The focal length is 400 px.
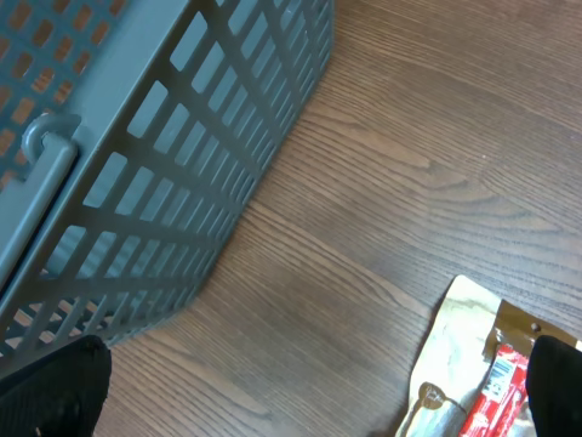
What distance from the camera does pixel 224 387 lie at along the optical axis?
38.3cm

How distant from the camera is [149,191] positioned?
0.21 m

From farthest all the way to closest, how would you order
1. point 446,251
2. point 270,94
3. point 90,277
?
point 446,251 > point 270,94 > point 90,277

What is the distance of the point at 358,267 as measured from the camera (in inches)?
14.82

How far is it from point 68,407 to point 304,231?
0.32 m

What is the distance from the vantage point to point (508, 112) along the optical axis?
373mm

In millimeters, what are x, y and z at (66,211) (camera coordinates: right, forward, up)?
(-83, 150, 2)

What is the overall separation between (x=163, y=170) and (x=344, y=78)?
10.55 inches

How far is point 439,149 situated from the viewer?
0.38 metres

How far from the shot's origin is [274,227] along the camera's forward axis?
40.1cm

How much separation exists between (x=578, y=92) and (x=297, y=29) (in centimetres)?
28.6

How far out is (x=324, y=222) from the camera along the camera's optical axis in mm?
391

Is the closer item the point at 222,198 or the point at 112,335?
the point at 112,335

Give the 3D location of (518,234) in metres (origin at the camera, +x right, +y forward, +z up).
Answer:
(0.210, 0.351, -0.015)

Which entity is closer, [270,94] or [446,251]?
[270,94]

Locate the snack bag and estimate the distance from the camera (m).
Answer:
(492,364), 0.309 m

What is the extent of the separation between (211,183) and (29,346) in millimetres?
137

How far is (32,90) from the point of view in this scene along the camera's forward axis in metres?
0.39
